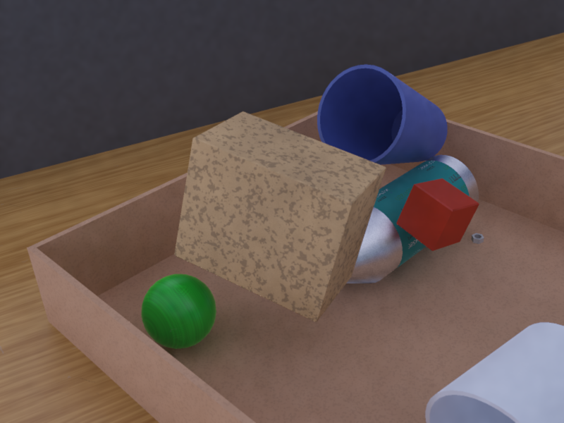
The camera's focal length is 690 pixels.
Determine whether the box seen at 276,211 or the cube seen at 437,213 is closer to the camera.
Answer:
box
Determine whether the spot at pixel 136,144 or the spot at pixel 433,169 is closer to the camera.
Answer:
spot at pixel 433,169
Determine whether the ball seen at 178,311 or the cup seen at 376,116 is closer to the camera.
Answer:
ball
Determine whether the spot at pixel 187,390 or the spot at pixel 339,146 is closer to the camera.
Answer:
spot at pixel 187,390
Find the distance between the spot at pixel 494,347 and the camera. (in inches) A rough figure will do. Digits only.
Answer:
21
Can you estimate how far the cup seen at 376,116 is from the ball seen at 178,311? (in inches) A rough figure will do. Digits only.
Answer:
11
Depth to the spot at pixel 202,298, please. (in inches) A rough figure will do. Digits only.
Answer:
20
